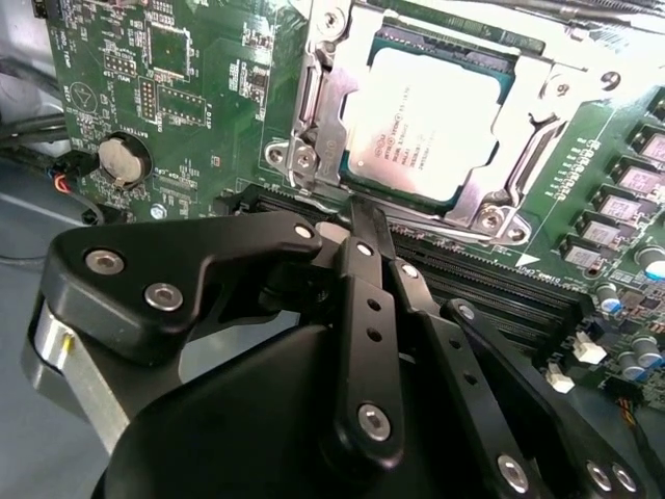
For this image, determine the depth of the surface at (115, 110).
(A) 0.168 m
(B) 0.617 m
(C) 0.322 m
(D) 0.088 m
(A) 0.168 m
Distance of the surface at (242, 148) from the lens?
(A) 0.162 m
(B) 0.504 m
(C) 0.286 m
(A) 0.162 m
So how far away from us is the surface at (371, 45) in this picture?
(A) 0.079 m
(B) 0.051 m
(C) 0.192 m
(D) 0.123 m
(D) 0.123 m
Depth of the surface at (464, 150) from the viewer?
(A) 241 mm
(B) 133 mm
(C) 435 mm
(B) 133 mm
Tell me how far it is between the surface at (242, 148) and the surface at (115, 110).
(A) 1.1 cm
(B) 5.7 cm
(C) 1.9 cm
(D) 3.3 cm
(B) 5.7 cm
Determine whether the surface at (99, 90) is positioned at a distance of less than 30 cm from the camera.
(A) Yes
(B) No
(A) Yes
